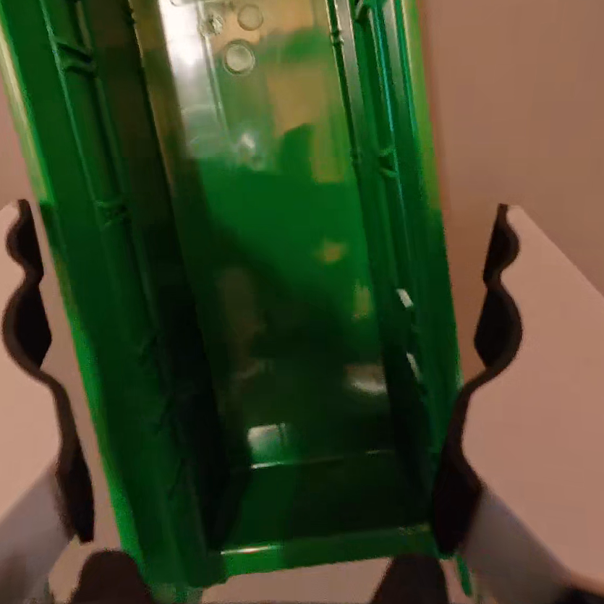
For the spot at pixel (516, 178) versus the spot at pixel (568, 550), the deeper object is the spot at pixel (516, 178).
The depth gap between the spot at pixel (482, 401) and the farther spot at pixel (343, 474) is 16.5 cm.
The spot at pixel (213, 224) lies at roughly 22.5 cm from the camera.
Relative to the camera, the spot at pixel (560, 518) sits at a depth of 6.9 cm.
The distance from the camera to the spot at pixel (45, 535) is 6.9 cm.
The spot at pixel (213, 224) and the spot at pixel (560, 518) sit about 17.7 cm from each other.
